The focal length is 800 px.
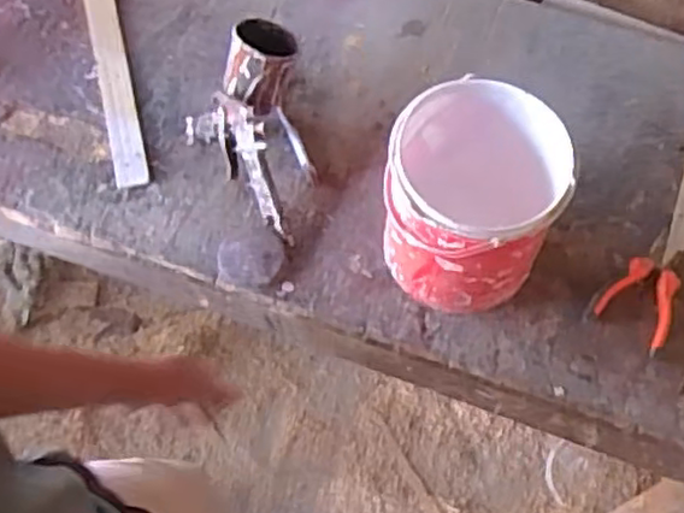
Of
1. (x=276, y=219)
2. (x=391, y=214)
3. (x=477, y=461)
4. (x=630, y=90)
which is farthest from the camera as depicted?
(x=477, y=461)

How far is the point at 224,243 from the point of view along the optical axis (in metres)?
0.93

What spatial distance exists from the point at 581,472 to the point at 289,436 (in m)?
0.61

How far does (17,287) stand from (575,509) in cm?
128.1

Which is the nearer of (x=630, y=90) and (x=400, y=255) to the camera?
(x=400, y=255)

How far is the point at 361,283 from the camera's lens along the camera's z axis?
932 mm

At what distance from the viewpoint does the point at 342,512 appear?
62.50 inches

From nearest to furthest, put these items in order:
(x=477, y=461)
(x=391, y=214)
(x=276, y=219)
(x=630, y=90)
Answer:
(x=391, y=214)
(x=276, y=219)
(x=630, y=90)
(x=477, y=461)

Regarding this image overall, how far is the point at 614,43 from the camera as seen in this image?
1124 mm

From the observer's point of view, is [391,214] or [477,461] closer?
[391,214]

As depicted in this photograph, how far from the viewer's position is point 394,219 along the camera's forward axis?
823 mm

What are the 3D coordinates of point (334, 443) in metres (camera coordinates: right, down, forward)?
(-0.016, 0.391, 1.646)

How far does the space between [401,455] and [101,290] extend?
29.67 inches

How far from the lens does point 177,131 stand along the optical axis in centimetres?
103.7

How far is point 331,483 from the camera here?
1613 mm

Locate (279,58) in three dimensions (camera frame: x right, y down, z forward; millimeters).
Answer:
(-71, -228, 934)

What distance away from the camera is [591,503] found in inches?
61.90

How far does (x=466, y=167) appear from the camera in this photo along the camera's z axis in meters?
0.89

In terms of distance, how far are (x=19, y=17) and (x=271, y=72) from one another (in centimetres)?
42.4

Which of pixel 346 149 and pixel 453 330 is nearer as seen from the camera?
pixel 453 330

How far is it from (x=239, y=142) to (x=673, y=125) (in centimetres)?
56.0

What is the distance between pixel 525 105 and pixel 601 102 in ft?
1.02

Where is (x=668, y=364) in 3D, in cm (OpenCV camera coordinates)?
(36.8, 12.1, 88.0)
